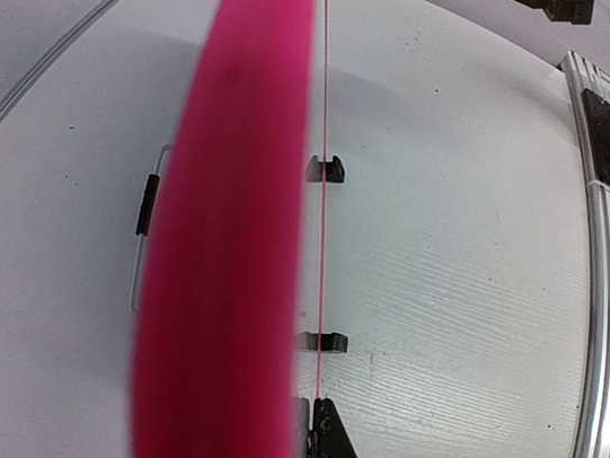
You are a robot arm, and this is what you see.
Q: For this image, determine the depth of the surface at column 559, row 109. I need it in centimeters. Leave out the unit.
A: 48.8
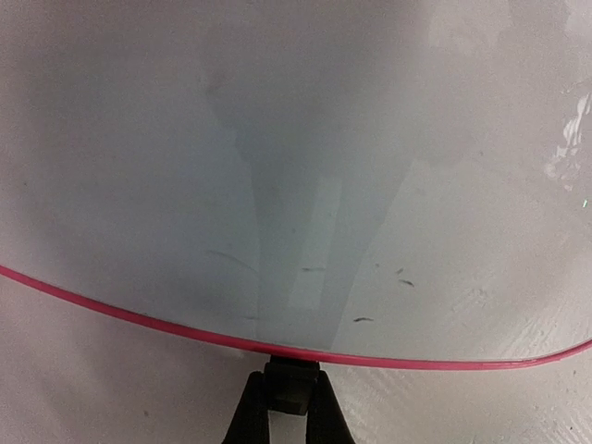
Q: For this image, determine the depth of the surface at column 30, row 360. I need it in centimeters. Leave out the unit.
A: 8.6
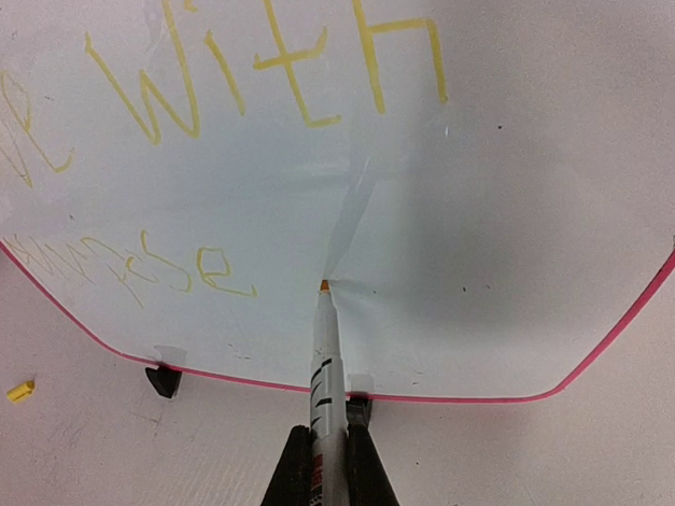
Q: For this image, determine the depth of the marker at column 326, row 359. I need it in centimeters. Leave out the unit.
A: 10.9
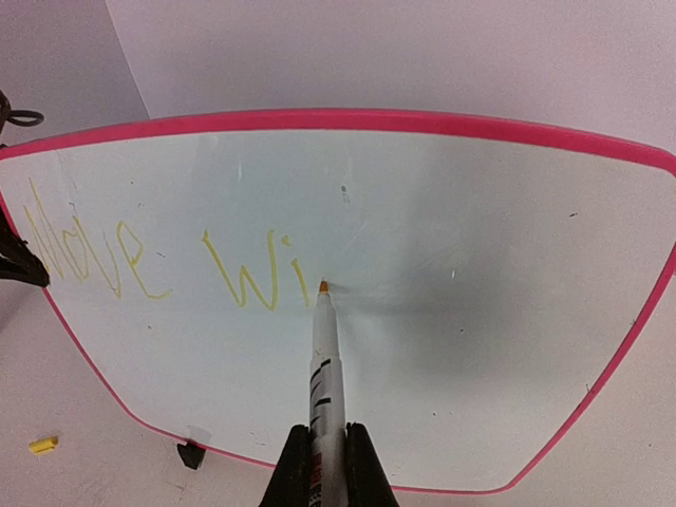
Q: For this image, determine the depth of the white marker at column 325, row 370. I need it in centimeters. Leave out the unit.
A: 10.5
